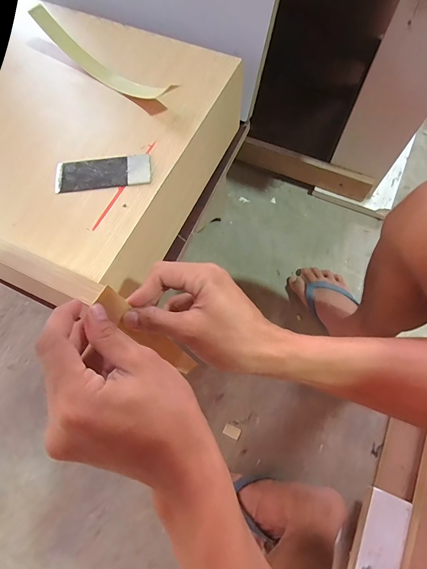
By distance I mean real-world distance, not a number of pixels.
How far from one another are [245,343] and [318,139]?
37.44 inches

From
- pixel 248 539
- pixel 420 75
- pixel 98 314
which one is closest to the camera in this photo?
pixel 248 539

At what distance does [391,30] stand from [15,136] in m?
0.58

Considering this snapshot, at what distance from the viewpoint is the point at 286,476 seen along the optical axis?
0.66m

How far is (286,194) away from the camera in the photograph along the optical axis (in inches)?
33.87

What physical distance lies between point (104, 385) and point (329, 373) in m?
0.17

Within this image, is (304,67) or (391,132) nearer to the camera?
(391,132)

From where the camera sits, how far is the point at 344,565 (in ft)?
1.84

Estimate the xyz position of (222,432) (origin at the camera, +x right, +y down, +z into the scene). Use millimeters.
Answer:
(18, 307, 683)

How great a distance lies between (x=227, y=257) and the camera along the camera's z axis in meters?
0.81

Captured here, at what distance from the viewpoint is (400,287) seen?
1.224ft

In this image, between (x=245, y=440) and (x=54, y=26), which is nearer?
(x=54, y=26)

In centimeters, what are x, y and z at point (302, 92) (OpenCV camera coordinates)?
(25.6, -54.9, 92.2)

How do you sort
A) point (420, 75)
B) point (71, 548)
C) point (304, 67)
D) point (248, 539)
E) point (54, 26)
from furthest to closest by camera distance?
point (304, 67)
point (71, 548)
point (420, 75)
point (54, 26)
point (248, 539)

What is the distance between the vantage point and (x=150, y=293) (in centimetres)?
28.4

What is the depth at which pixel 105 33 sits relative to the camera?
0.44m

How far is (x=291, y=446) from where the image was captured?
67.7cm

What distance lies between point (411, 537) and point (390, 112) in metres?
0.80

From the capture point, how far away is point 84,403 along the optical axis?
0.18 m

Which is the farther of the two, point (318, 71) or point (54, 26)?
point (318, 71)

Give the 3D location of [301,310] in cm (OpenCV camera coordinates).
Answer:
(20.0, 6.0, 74.7)

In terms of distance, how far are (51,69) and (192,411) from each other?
46.8 cm

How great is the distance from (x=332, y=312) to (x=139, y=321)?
0.50m
